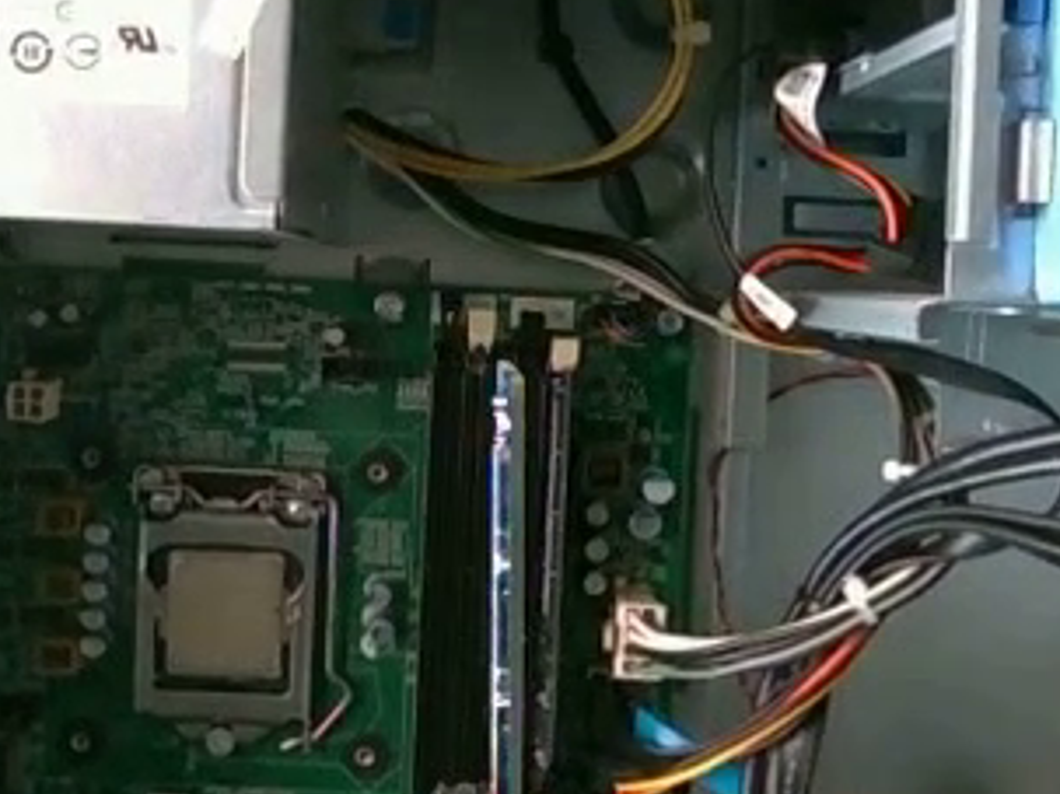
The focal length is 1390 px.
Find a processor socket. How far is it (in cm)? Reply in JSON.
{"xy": [232, 540], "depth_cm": 35.9}
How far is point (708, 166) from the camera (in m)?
0.369
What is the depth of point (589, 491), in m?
0.354
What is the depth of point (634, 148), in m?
0.327
